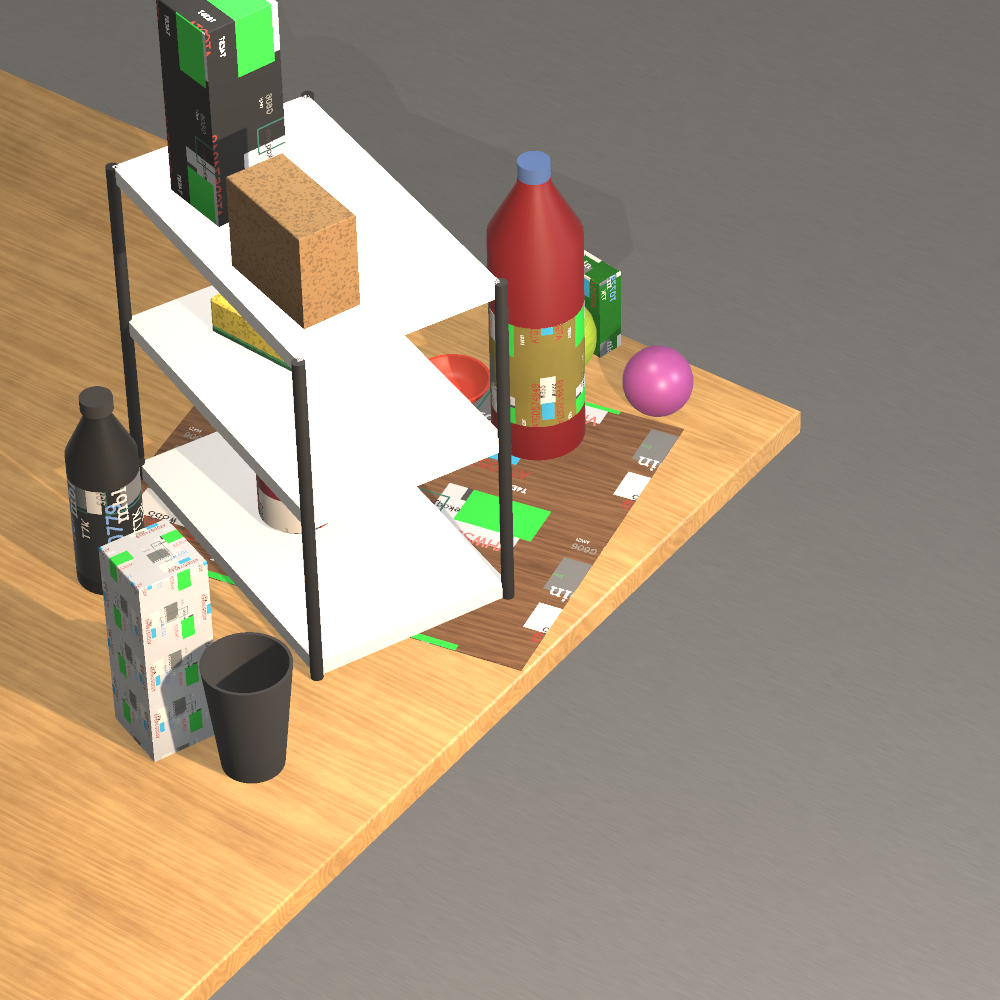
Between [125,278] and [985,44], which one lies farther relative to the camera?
[985,44]

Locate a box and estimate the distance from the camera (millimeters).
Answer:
(157, 637), 3872 millimeters

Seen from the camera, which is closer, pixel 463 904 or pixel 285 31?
pixel 463 904

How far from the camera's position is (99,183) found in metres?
4.601

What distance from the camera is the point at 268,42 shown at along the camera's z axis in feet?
12.704

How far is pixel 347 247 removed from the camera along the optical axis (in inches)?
150.26

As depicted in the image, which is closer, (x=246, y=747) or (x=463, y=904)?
(x=246, y=747)

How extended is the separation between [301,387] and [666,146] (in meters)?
2.097

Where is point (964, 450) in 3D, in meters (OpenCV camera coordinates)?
(0.544, -0.058, 5.377)

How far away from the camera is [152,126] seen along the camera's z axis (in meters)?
5.903

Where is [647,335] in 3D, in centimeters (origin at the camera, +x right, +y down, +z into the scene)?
(17.8, -19.9, 555.3)

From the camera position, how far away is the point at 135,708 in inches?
155.35

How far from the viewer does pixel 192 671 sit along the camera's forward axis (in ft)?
12.862

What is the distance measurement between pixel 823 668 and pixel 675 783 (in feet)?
0.812

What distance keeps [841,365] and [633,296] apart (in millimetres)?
284

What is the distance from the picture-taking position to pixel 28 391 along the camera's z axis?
4349 millimetres

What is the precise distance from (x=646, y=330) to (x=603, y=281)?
49.08 inches

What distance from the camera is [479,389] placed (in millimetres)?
4325
